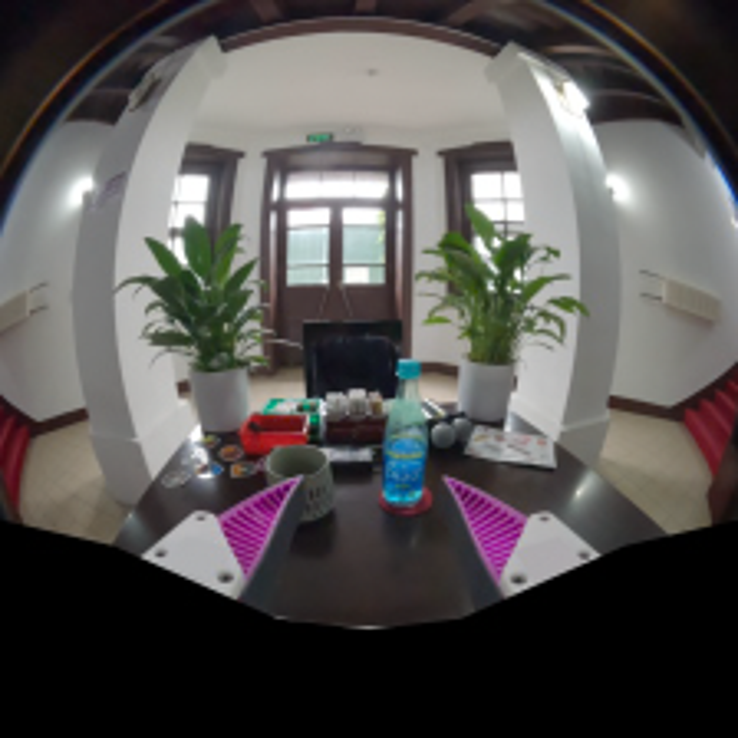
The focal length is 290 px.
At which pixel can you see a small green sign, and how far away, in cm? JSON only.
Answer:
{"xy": [321, 136], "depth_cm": 271.7}

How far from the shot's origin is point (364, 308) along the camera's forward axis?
3.789m

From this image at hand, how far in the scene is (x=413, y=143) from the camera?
2.845 m

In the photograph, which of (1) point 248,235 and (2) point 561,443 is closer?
(2) point 561,443

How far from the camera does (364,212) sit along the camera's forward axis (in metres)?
3.447

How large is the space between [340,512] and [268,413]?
327 millimetres

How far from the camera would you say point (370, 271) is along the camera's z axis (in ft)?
12.056

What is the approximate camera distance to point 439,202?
3.105 meters

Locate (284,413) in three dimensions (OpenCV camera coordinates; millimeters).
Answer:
(-200, 107, 646)

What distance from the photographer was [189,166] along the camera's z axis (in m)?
2.288

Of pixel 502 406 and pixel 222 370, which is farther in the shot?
pixel 502 406

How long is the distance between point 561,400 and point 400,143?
3.510 m

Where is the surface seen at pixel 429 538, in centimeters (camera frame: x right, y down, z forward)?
(8.2, 23.9, 34.4)

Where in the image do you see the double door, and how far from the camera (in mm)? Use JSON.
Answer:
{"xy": [344, 238], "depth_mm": 3532}

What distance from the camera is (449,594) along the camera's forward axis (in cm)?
24.4

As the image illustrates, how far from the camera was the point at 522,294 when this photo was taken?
620mm

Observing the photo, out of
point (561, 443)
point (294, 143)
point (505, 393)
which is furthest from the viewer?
point (294, 143)

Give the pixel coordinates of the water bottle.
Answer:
(406,439)

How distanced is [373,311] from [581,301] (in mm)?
2968

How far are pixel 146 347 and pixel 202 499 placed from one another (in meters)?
1.127
